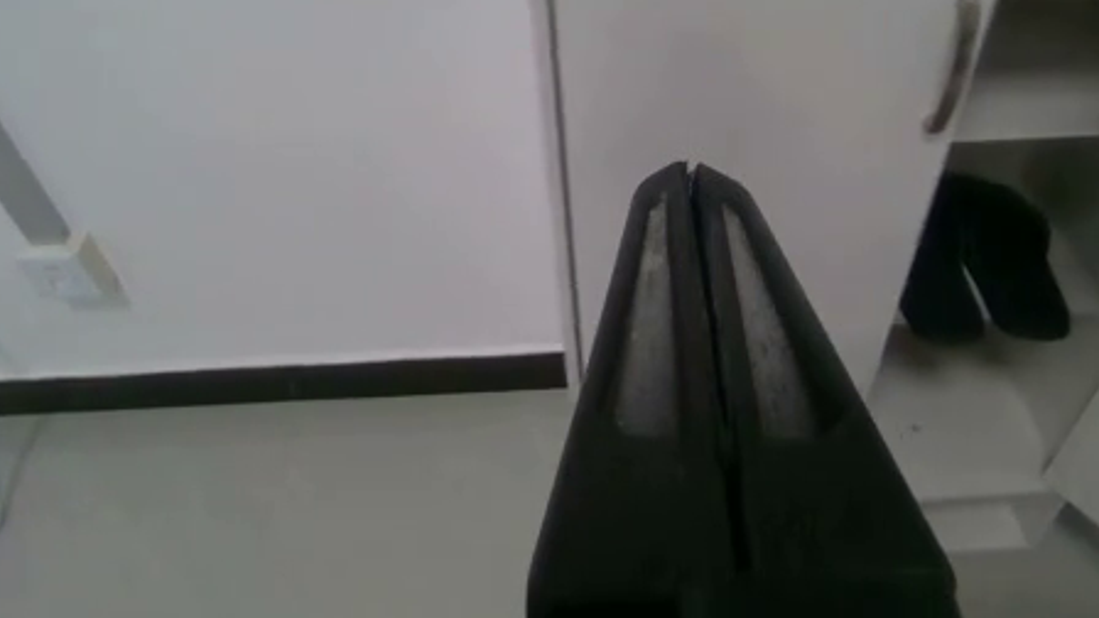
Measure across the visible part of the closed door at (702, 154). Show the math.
True size ≈ 27.2 cm
Edges: (567, 158), (948, 148)
Size in pixels = √((948 − 567)² + (158 − 148)²) = 381 px
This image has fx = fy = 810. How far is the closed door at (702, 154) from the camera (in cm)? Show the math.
Depth = focal length × true size ÷ size in pixels = 810 × 27.2 ÷ 381 = 57.8 cm
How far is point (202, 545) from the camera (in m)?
1.072
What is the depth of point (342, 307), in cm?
109.8
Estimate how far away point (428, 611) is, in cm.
101.4
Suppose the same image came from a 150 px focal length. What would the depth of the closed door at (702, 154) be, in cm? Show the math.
Depth = focal length × true size ÷ size in pixels = 150 × 27.2 ÷ 381 = 10.7 cm
